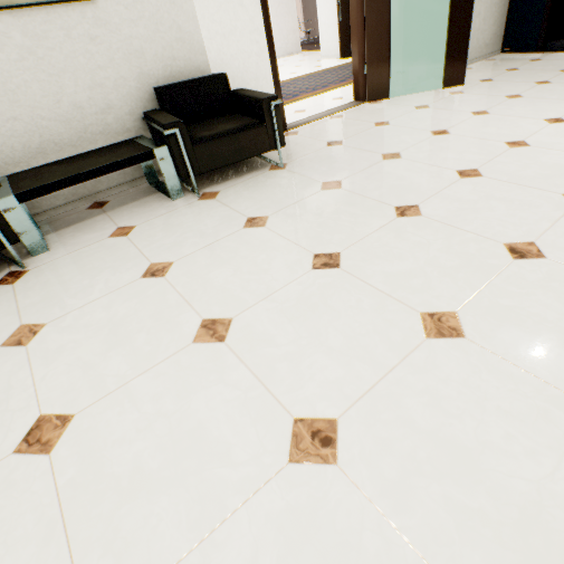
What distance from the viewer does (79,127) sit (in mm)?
3119

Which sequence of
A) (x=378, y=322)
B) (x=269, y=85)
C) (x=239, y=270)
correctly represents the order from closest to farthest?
1. (x=378, y=322)
2. (x=239, y=270)
3. (x=269, y=85)

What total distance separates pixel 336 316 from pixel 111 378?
1.05m

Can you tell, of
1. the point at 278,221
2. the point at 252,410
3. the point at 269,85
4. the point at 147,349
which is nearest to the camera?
the point at 252,410

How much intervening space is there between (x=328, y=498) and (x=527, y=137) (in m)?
3.40

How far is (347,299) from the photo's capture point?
1.78 metres

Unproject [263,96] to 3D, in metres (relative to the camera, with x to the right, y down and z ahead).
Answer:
(-0.16, -1.61, 3.05)

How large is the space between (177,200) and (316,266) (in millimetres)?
1669

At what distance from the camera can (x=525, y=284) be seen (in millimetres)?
1644

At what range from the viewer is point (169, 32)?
3.18 meters

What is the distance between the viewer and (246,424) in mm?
1347

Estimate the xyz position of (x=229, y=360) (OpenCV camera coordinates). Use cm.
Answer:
(-23, 34, 161)

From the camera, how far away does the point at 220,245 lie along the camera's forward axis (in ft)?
7.89

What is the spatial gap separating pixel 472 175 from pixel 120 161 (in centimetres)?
268

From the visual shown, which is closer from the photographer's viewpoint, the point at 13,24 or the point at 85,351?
the point at 85,351

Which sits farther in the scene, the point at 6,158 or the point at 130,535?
the point at 6,158

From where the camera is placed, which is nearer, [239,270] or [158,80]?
[239,270]

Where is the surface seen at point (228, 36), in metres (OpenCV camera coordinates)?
(-0.52, -2.43, 3.47)

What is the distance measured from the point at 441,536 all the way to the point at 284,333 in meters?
0.93

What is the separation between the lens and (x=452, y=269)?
5.95ft

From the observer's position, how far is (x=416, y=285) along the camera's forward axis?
177 centimetres

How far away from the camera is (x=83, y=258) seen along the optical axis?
8.43 ft

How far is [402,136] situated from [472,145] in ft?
2.35
